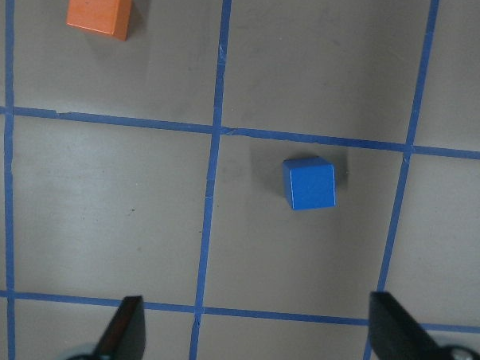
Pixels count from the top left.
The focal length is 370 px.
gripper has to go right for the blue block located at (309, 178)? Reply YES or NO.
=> YES
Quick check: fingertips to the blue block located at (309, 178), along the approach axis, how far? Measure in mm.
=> 249mm
